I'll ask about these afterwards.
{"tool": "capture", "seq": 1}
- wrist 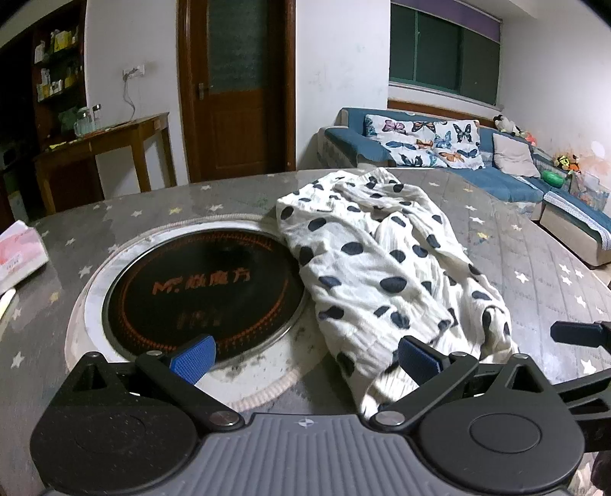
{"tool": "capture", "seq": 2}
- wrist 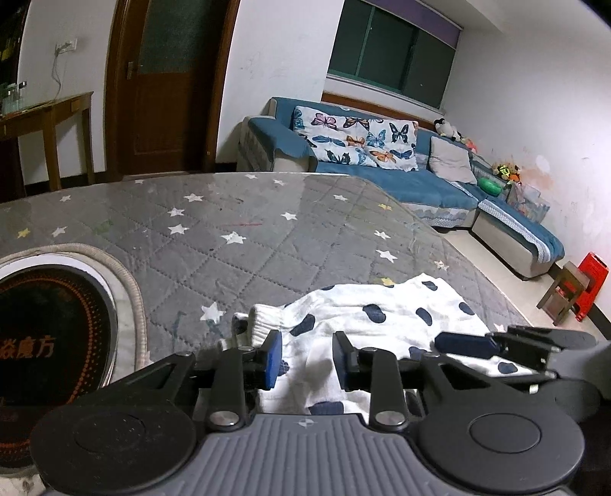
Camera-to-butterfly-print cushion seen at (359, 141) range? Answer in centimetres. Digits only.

201

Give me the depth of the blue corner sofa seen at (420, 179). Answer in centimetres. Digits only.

205

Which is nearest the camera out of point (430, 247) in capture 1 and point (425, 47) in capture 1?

point (430, 247) in capture 1

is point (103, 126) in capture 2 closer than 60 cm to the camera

No.

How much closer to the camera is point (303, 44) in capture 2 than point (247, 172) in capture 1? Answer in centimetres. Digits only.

73

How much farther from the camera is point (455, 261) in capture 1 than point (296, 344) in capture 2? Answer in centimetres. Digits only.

11

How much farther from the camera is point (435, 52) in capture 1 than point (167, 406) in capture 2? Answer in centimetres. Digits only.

225

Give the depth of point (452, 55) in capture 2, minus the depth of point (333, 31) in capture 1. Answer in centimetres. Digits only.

98

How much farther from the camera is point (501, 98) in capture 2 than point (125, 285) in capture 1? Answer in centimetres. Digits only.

191

